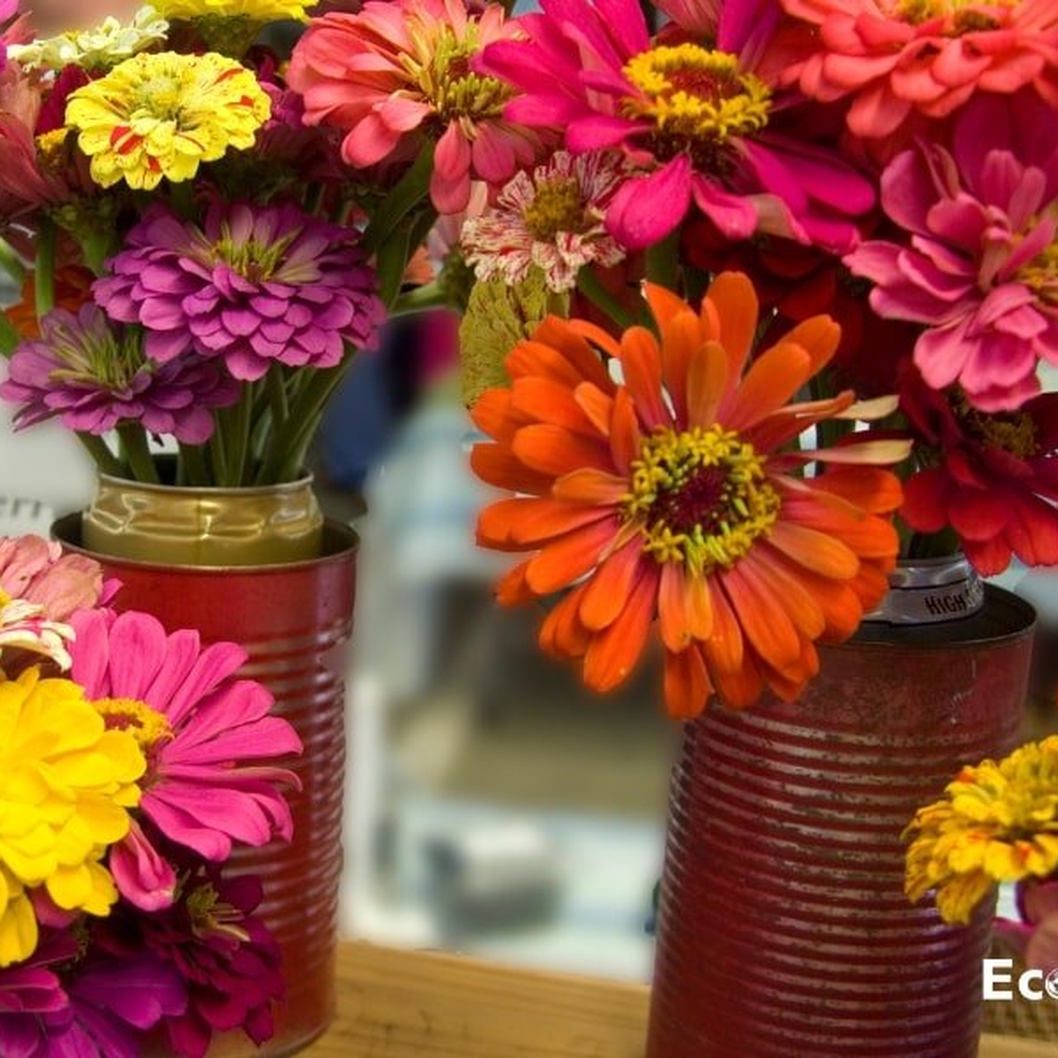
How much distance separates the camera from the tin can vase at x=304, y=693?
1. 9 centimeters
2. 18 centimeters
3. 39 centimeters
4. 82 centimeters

4

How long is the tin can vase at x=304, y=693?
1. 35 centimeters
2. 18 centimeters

2

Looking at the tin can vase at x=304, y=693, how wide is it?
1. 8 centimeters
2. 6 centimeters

1

